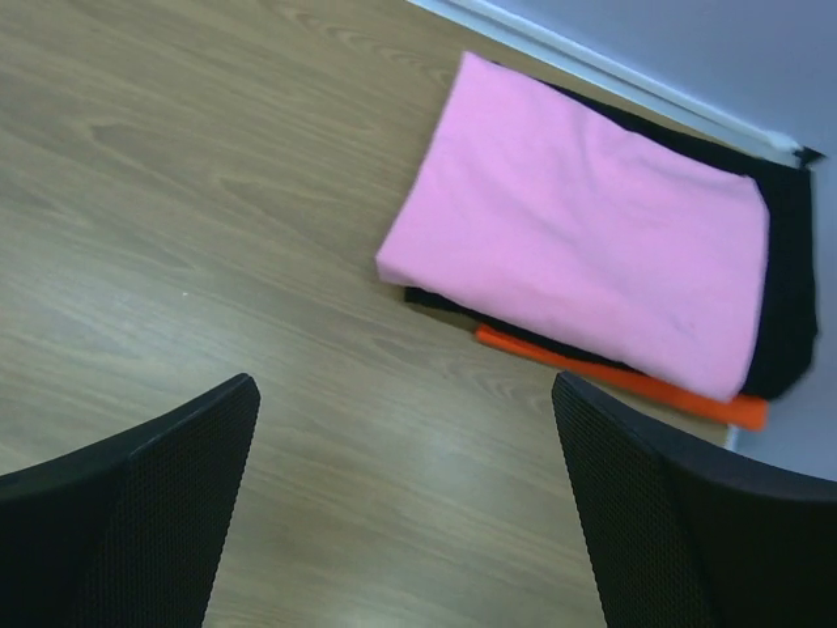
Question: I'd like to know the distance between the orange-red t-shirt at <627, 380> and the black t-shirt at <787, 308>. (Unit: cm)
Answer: Straight line: 12.5 cm.

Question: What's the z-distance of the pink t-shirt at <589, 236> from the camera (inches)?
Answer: That's 14.0 in.

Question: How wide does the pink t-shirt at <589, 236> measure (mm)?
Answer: Roughly 253 mm.

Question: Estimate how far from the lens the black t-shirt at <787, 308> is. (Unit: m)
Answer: About 0.371 m.

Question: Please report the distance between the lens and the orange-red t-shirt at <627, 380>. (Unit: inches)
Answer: 15.3 in.

